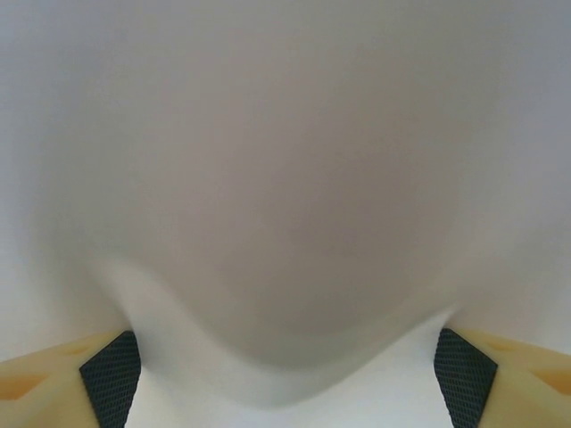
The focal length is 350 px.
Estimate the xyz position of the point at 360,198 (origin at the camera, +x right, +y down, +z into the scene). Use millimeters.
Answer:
(17, -4, 73)

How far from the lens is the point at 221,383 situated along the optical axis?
9.8 cm

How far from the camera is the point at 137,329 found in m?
0.090

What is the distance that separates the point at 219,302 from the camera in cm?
8.6

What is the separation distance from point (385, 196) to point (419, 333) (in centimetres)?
4.0

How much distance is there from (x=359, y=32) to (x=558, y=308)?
0.267ft

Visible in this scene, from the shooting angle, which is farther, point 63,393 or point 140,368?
point 140,368

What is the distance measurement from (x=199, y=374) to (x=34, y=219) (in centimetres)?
5.7

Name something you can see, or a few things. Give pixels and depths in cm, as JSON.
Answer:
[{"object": "washed-out paper", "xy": [285, 224], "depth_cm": 7.6}]

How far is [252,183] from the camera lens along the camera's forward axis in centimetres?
7.2

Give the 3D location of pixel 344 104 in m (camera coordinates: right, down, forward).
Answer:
(0.012, -0.021, 0.065)

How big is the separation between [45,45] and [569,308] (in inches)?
4.99

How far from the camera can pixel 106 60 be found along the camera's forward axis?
0.205 ft

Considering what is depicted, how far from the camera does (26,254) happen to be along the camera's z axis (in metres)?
0.080

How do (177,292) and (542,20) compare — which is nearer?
(542,20)

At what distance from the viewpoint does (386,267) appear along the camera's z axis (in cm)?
8.1

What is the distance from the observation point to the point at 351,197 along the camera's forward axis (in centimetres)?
7.3
